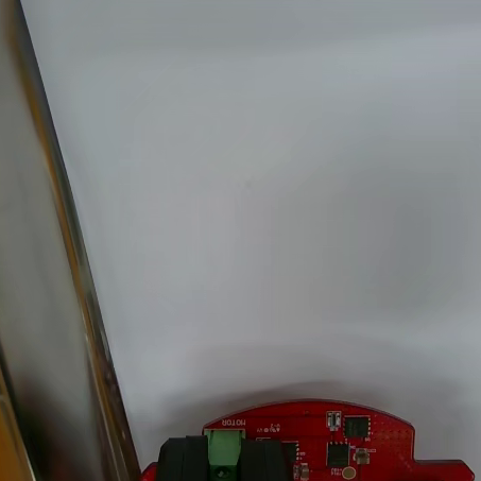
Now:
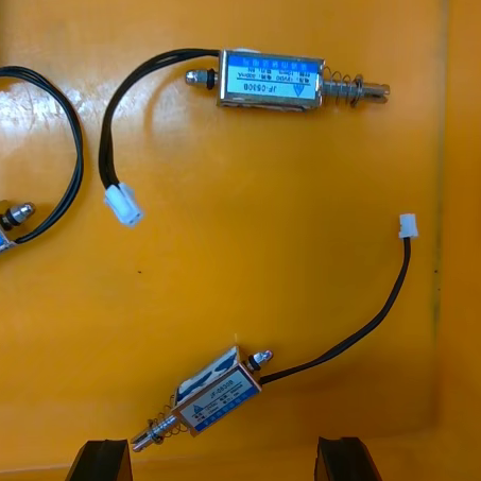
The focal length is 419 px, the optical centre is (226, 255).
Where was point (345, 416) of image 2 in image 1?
out of view
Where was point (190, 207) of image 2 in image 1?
out of view
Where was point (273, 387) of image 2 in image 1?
out of view
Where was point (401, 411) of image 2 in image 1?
out of view
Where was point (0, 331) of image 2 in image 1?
out of view
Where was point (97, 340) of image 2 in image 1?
out of view
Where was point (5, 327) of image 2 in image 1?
out of view
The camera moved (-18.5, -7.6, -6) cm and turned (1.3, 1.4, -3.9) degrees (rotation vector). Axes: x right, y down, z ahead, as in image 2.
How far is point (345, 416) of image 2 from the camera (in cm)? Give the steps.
Match in image 1: out of view, so can't triangulate
Depth ≈ 16.1 cm
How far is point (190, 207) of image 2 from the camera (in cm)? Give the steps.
Match in image 1: out of view, so can't triangulate
Depth ≈ 14.2 cm
